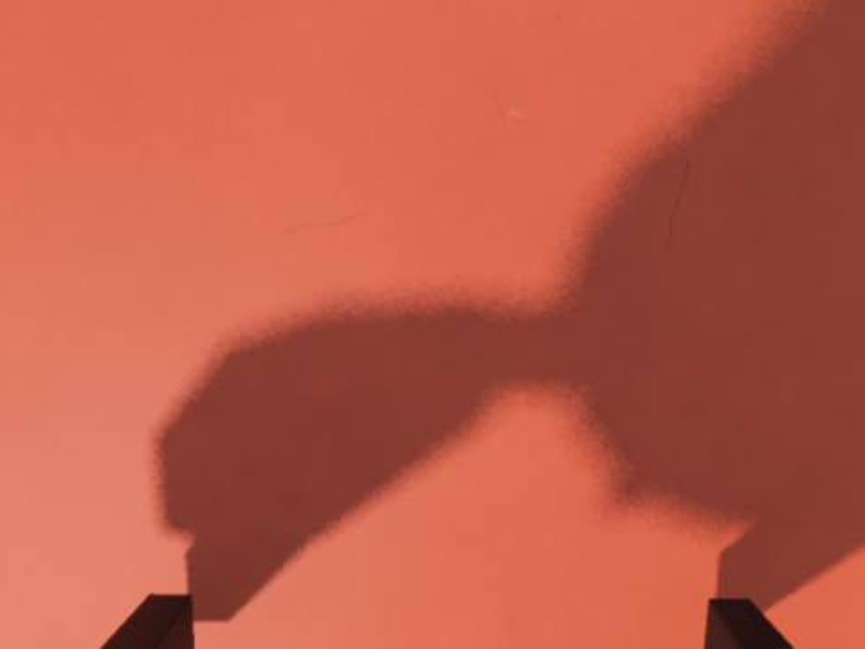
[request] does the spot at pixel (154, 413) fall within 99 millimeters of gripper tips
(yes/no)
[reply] yes
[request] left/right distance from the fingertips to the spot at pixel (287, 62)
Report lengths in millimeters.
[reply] 20 millimeters left
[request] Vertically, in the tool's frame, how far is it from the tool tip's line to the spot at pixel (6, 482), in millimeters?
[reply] 20 millimeters up
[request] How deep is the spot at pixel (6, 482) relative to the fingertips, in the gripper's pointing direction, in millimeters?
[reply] approximately 6 millimeters
